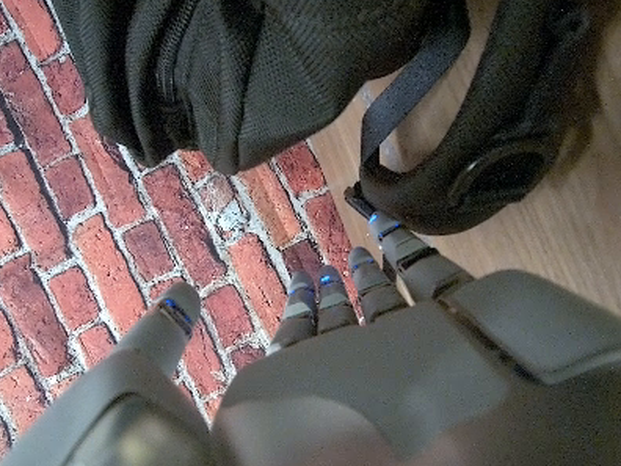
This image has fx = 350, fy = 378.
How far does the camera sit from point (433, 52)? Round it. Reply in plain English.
In camera coordinates, point (433, 52) has a depth of 19cm.
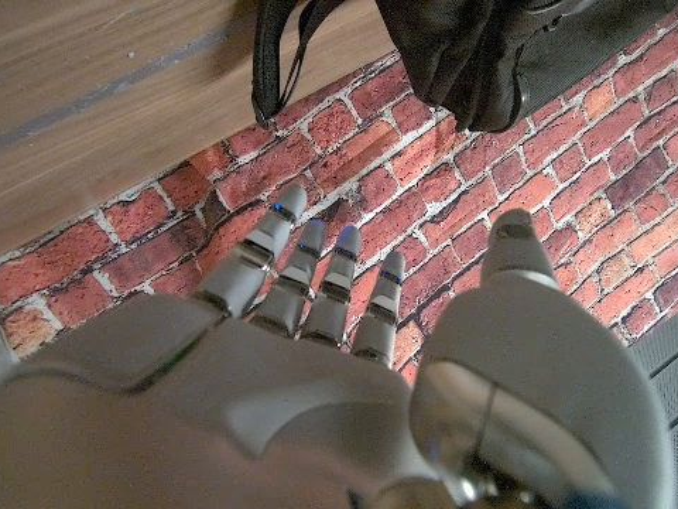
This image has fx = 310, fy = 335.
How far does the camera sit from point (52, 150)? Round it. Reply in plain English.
In camera coordinates, point (52, 150) has a depth of 35cm.
